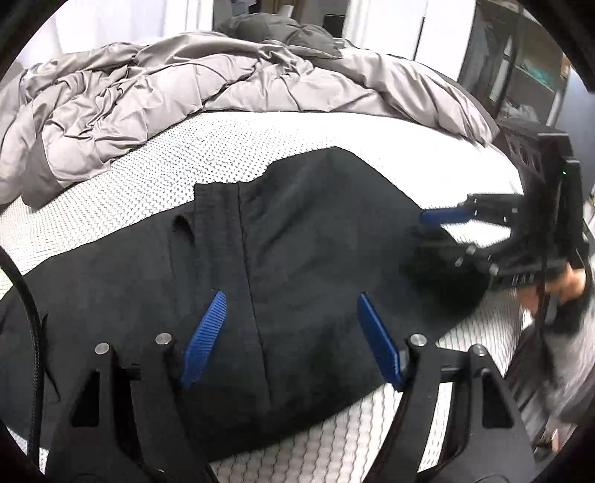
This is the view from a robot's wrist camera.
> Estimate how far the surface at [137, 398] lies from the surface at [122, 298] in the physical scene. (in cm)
The distance separating the surface at [122, 298] and the surface at [137, 398] is roughly 16.7cm.
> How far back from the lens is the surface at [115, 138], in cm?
The surface at [115, 138] lies at roughly 31.9cm from the camera.
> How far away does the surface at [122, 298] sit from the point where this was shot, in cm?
From the viewpoint of this photo, the surface at [122, 298] is 16.4cm away.
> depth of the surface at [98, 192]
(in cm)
Seen from the camera, the surface at [98, 192] lies at a depth of 28.3cm.
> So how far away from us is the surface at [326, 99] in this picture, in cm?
The estimated depth of the surface at [326, 99] from the camera is 51.7cm.
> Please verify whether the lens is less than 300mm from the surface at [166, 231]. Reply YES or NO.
YES
